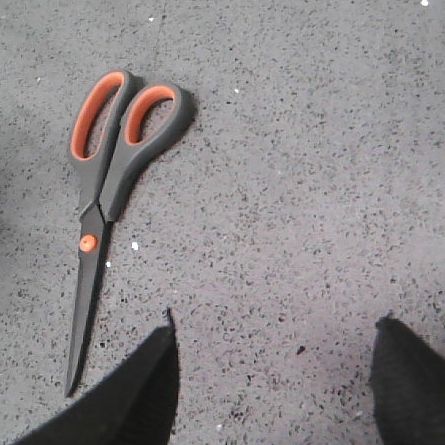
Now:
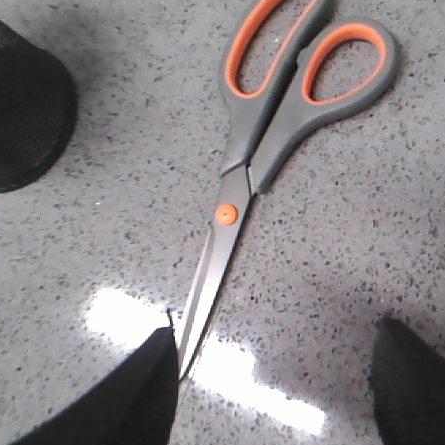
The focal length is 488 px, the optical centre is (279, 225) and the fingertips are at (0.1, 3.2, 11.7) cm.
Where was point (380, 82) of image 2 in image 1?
[177, 115]
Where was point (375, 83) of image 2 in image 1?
[173, 117]
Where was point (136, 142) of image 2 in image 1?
[19, 224]
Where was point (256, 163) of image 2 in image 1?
[104, 200]
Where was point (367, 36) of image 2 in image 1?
[164, 93]
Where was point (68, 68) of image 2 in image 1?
out of view
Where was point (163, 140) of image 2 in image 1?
[38, 215]
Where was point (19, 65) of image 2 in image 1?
out of view
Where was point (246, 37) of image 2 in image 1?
[84, 125]
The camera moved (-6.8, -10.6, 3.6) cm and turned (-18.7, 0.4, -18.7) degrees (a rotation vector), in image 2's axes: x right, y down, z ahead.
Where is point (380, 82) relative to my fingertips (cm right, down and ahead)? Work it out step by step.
Same point in image 1: (177, 115)
Lens distortion: small
Corrected for the turn = (177, 115) rotated by (18.7, -0.4, 18.7) degrees = (233, -104)
Shift in y = -104 - 82 = -186 px
Pixels from centre = -104 - 225 = -329 px
Depth = (focal length * move down - pixels from centre * move ahead) / shift = (488 * (-10.6) - (-329) * 3.6) / (-186) = (-5172.8 - (-1184.4)) / (-186) = -3988.4 / (-186) = 21.4 cm
Right of the camera = (x - centre x) * depth / focal length = (380 - 279) * 21.4 / 488 = 4.4 cm
Down from the camera = (y - centre y) * depth / focal length = (82 - 225) * 21.4 / 488 = -6.3 cm
From the fingertips = (right, down, depth) - fingertips = (4.4, -6.3, 21.4) - (0.1, 3.2, 11.7) = (4.3, -9.5, 9.7) cm
Between the fingers? no
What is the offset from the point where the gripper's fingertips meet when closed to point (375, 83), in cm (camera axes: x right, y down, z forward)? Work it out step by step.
Same point in image 1: (173, 117)
Lens distortion: small
Corrected for the turn = (173, 117) rotated by (18.7, -0.4, 18.7) degrees = (228, -103)
Shift in y = -103 - 83 = -186 px
Pixels from centre = -103 - 225 = -328 px
Depth = (focal length * move down - pixels from centre * move ahead) / shift = (488 * (-10.6) - (-328) * 3.6) / (-186) = (-5172.8 - (-1180.8)) / (-186) = -3992 / (-186) = 21.5 cm
Right of the camera = (x - centre x) * depth / focal length = (375 - 279) * 21.5 / 488 = 4.2 cm
Down from the camera = (y - centre y) * depth / focal length = (83 - 225) * 21.5 / 488 = -6.3 cm
From the fingertips = (right, down, depth) - fingertips = (4.2, -6.3, 21.5) - (0.1, 3.2, 11.7) = (4.1, -9.5, 9.8) cm
Between the fingers? no
